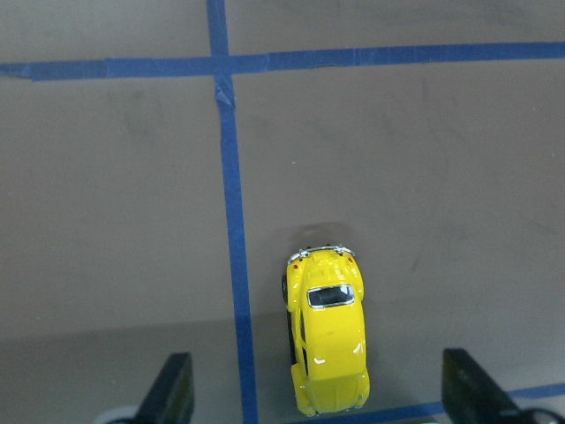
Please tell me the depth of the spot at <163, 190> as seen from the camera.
Roughly 0.239 m.
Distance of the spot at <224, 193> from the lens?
Depth: 0.244 m.
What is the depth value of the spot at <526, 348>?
0.286 m.
